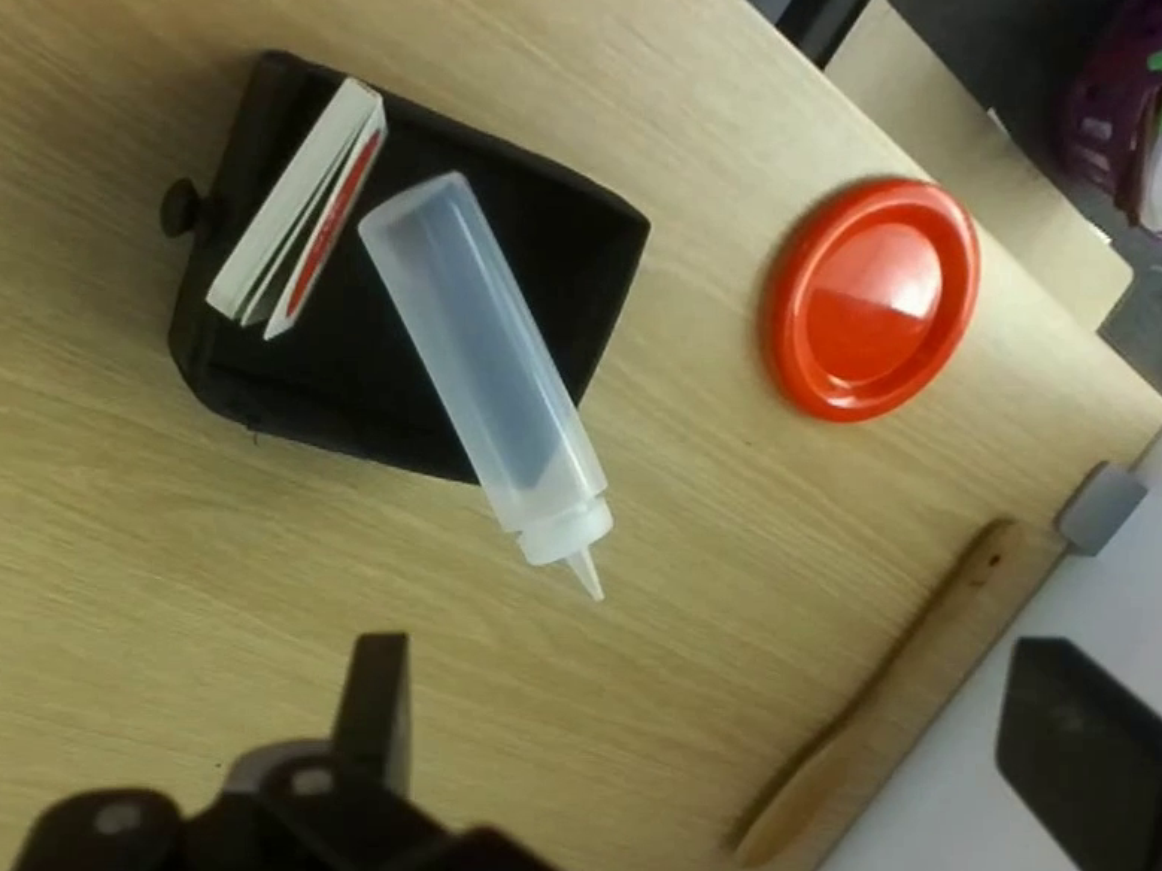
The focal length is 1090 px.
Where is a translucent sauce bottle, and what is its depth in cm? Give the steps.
Position in the image: (503, 360)
Edges: (404, 190), (603, 599)
Apparent size = √((603 − 404)² + (599 − 190)²) = 455 px
Physical size ≈ 19.4 cm
Distance = focal length × physical size / apparent size = 1090 × 19.4 / 455 = 46.5 cm
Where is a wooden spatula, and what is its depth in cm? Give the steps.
Position in the image: (897, 695)
Edges: (753, 869), (1041, 527)
Apparent size = √((1041 − 753)² + (869 − 527)²) = 447 px
Physical size ≈ 30.8 cm
Distance = focal length × physical size / apparent size = 1090 × 30.8 / 447 = 75.1 cm
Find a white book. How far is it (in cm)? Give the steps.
Position in the image: (299, 209)
Edges: (239, 325), (382, 100)
Apparent size = √((382 − 239)² + (325 − 100)²) = 267 px
Physical size ≈ 9.1 cm
Distance = focal length × physical size / apparent size = 1090 × 9.1 / 267 = 37.1 cm
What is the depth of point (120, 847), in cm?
10.2
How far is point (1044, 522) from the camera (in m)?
0.749
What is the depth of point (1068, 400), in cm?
70.2
